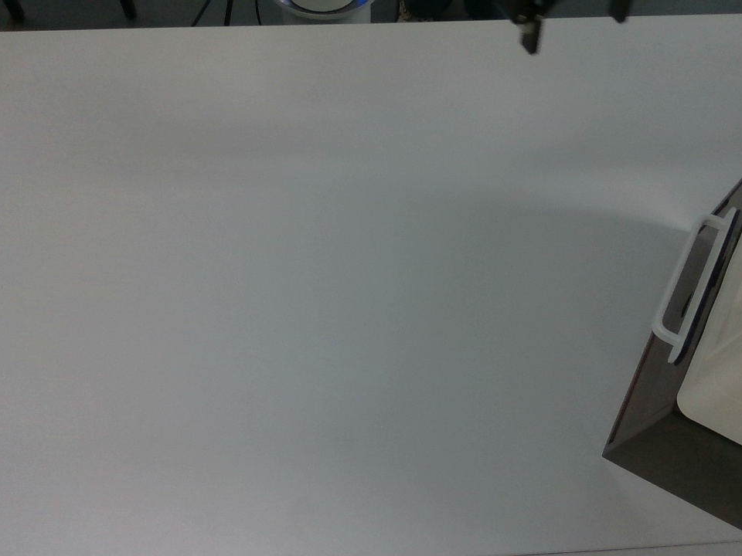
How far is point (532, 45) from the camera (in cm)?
62.4
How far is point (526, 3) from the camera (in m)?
0.576
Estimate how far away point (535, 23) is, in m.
0.605
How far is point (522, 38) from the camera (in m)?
0.627
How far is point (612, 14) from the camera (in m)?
0.649
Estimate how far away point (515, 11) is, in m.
0.579
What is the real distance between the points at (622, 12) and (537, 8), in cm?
10.2
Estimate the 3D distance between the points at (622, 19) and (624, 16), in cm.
0.4
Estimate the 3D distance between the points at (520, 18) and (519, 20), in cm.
0.2
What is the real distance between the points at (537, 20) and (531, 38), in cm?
2.4
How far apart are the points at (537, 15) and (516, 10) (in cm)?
2.5
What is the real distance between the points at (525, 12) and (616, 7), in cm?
11.4
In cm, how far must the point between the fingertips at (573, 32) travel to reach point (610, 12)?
4.3
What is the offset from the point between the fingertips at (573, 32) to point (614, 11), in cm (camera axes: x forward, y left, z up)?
0.0, -3.9, 2.0
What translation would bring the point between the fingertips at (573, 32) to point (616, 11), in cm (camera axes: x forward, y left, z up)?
-0.1, -4.0, 1.9
